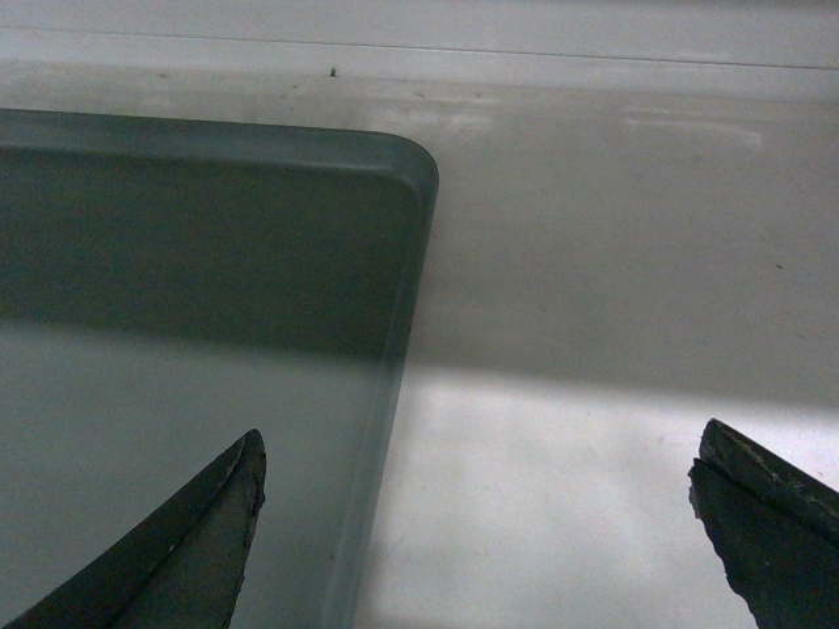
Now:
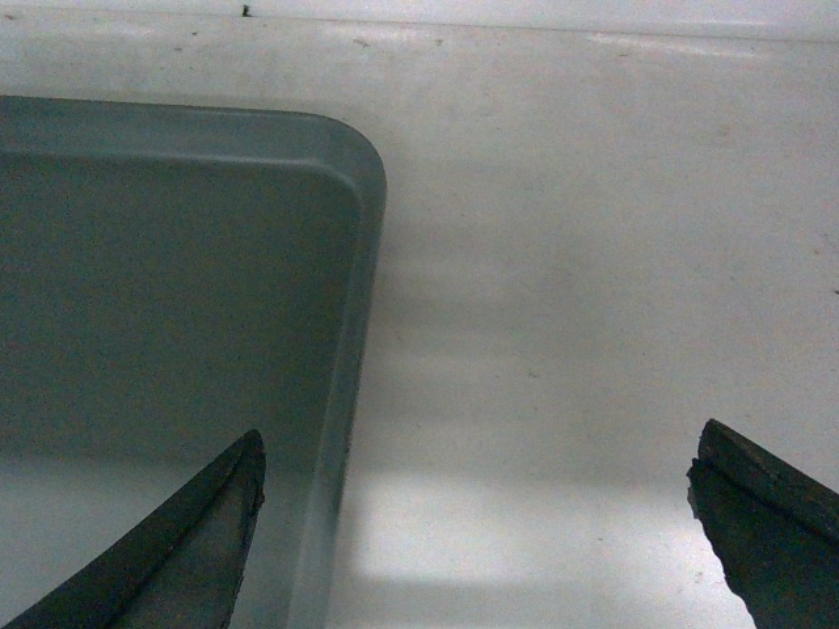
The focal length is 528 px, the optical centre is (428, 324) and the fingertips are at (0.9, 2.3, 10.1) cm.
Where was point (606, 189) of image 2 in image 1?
[604, 194]
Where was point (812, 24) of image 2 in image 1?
[769, 89]
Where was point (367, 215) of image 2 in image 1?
[424, 203]
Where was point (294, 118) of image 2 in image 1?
[370, 136]
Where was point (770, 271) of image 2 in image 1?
[729, 251]
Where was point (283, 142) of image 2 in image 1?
[363, 153]
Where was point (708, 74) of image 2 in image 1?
[685, 119]
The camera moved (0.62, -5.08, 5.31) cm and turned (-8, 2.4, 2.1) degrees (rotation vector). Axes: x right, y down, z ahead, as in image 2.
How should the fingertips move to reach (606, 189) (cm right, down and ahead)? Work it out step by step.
Same point in image 1: (604, 194)
Lens distortion: small
With the camera's turn undone = (604, 194) rotated by (8, -2.4, -2.1) degrees = (581, 108)
Disparity in y = 108 - 189 = -81 px
Pixels from centre = 108 - 324 = -216 px
Depth = (focal length * move down - pixels from centre * move ahead) / disparity = (528 * (-5.08) - (-216) * 5.31) / (-81) = (-2682.24 - (-1146.96)) / (-81) = -1535.28 / (-81) = 19.0 cm
Right of the camera = (x - centre x) * depth / focal length = (606 - 428) * 19.0 / 528 = 6.4 cm
Down from the camera = (y - centre y) * depth / focal length = (189 - 324) * 19.0 / 528 = -4.9 cm
Offset = (right, down, depth) - fingertips = (6.4, -4.9, 19.0) - (0.9, 2.3, 10.1) = (5.5, -7.2, 8.9) cm
Between the fingers? no
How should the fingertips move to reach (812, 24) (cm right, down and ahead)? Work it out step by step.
Same point in image 1: (769, 89)
Lens distortion: small
With the camera's turn undone = (769, 89) rotated by (8, -2.4, -2.1) degrees = (753, -11)
Disparity in x = 753 - 812 = -59 px
Pixels from centre = 753 - 428 = 325 px
Depth = (focal length * move right - pixels from centre * move ahead) / disparity = (528 * 0.62 - 325 * 5.31) / (-59) = (327.36 - 1725.75) / (-59) = -1398.39 / (-59) = 23.7 cm
Right of the camera = (x - centre x) * depth / focal length = (812 - 428) * 23.7 / 528 = 17.2 cm
Down from the camera = (y - centre y) * depth / focal length = (24 - 324) * 23.7 / 528 = -13.5 cm
Offset = (right, down, depth) - fingertips = (17.2, -13.5, 23.7) - (0.9, 2.3, 10.1) = (16.3, -15.8, 13.6) cm
Between the fingers? no
